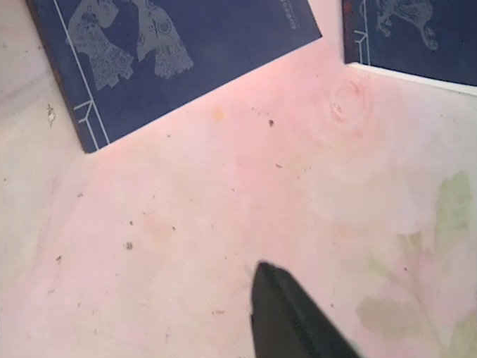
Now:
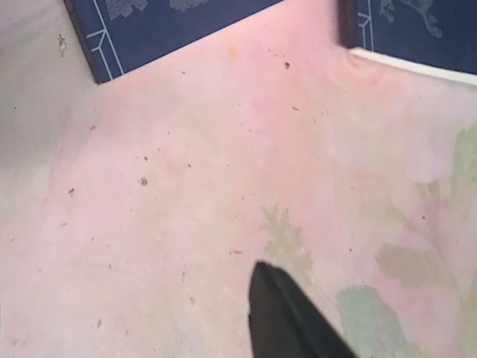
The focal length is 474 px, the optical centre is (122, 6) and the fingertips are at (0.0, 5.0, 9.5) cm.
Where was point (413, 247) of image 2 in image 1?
[394, 299]
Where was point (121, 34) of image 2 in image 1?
[107, 104]
